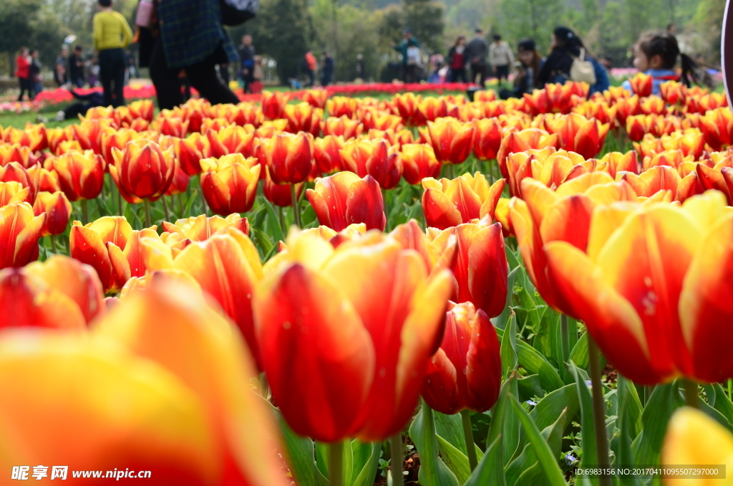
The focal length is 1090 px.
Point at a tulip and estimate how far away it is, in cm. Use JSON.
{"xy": [348, 335], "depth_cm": 37.1}
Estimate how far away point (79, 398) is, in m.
0.309
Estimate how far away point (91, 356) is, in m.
0.306
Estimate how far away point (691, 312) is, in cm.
40.2
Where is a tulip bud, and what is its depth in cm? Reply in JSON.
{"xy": [464, 363], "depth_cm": 52.4}
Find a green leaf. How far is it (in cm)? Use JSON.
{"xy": [585, 419], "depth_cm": 49.7}
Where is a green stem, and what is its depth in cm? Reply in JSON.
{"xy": [469, 438], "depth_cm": 55.5}
